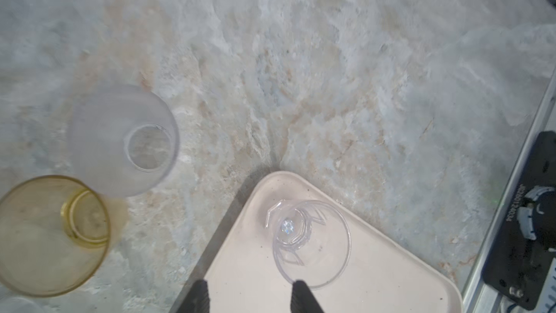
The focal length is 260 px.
<question>Give me the in-plane correction for aiming the gripper at the tray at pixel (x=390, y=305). Give it in centimeters.</question>
<answer>right 14.8 cm, down 18.4 cm</answer>
<question>how far is the tray in front of gripper along the direction its pointing
Give it in centimeters.</question>
<answer>around 11.3 cm</answer>
